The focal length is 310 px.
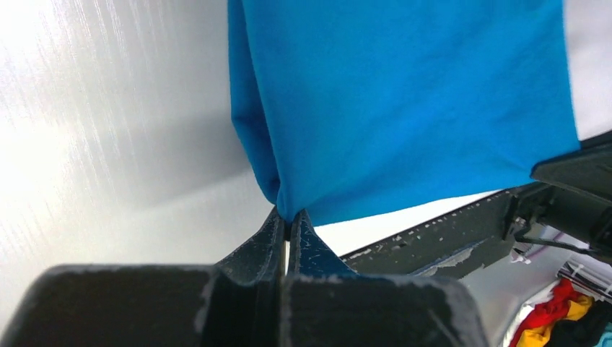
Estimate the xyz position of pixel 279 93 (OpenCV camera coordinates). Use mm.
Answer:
(-12, -40, 153)

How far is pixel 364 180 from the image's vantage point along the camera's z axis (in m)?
0.175

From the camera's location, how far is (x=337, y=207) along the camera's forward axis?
0.167 metres

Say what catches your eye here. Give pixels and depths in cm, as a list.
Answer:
- pinched blue cloth (375,108): 18.0 cm

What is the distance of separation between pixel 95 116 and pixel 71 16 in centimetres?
3.8

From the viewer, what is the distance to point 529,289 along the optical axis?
1.967 ft

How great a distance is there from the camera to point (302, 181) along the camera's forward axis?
0.152 meters

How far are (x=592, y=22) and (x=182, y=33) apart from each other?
39.7 cm

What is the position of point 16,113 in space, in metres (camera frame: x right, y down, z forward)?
(-0.112, -0.024, 0.119)

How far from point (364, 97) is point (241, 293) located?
6.06 inches

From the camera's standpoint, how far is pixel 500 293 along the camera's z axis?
1.702 feet

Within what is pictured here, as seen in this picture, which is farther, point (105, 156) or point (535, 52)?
point (535, 52)

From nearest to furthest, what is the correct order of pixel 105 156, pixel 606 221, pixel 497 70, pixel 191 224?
pixel 105 156 < pixel 191 224 < pixel 497 70 < pixel 606 221

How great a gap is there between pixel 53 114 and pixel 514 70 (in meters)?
0.267

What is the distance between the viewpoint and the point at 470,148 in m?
0.208

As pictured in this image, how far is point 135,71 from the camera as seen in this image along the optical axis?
133 mm

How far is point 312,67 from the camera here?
161 millimetres

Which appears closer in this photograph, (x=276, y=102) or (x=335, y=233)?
(x=276, y=102)
